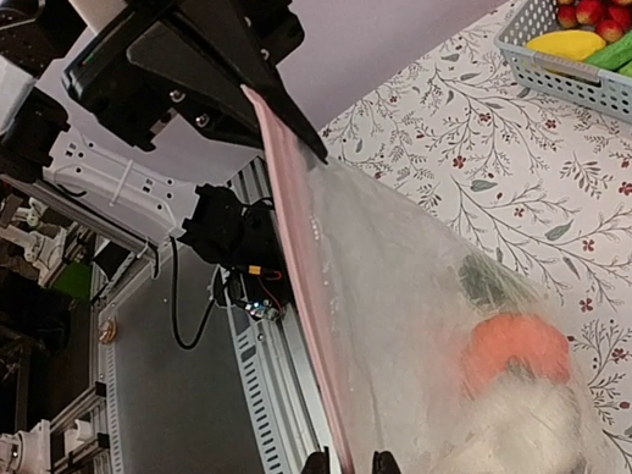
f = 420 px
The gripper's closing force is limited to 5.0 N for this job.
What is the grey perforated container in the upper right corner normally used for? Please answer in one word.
Storage
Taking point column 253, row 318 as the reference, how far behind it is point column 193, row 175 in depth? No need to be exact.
192 millimeters
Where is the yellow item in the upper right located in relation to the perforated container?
The yellow item is in the perforated container.
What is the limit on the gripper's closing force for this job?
The gripper's closing force is limited to 5.0 N.
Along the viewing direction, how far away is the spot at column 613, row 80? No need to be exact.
324 millimeters
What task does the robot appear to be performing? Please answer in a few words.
Handling a zip-style plastic bag
